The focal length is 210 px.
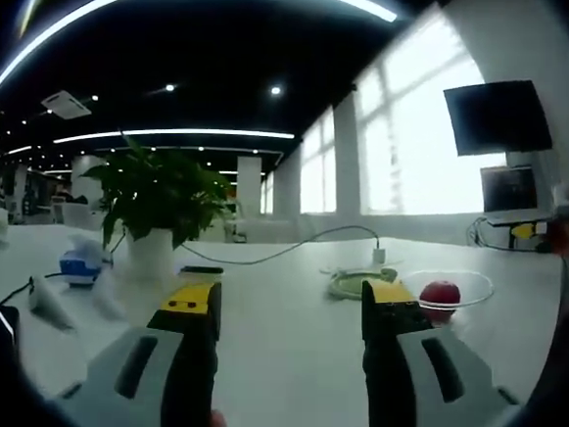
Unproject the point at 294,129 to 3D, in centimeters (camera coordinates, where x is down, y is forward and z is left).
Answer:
(-181.4, 423.9, -20.5)

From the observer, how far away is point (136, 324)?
209mm

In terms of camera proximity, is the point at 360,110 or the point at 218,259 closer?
the point at 218,259

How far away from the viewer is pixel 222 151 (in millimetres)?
5246

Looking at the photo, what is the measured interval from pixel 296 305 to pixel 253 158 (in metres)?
5.80

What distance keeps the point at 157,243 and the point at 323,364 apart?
37.8 centimetres

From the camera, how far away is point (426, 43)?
1057mm

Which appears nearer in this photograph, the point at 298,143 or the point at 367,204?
the point at 367,204

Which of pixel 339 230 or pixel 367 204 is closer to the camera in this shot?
pixel 367 204

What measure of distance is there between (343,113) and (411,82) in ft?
4.57

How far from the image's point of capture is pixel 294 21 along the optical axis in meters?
1.60

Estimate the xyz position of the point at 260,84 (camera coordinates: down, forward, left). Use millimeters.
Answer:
(-2031, 2818, 410)

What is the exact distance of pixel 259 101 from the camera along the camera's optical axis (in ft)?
10.67

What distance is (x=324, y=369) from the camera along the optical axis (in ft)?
0.56

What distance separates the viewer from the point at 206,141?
4.67 meters

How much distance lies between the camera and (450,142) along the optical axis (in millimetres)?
1122

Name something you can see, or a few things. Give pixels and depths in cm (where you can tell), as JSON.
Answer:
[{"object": "white cable", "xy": [296, 246]}, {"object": "green-rimmed lid", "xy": [357, 280], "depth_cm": 46.0}, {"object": "potted plant", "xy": [159, 209], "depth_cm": 34.7}, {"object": "red tomato", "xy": [441, 294], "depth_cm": 21.7}, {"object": "tissue pack", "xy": [75, 262]}]

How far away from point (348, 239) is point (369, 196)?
0.68 metres
